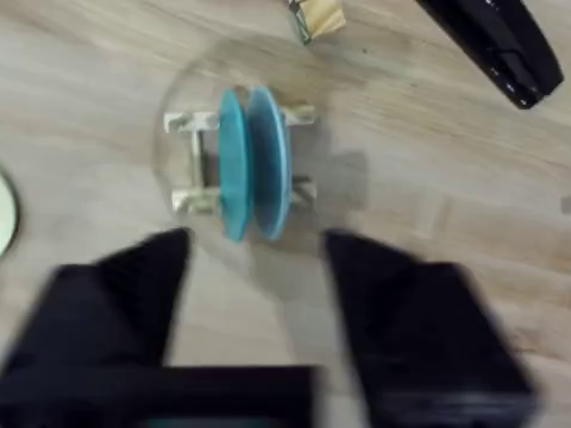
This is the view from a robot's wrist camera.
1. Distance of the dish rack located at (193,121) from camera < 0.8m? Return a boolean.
true
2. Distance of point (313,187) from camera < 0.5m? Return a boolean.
true
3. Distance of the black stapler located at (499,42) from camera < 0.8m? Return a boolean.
true
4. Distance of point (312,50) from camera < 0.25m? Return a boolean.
false
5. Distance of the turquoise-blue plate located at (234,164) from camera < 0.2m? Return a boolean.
false
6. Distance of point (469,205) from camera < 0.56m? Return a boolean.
true
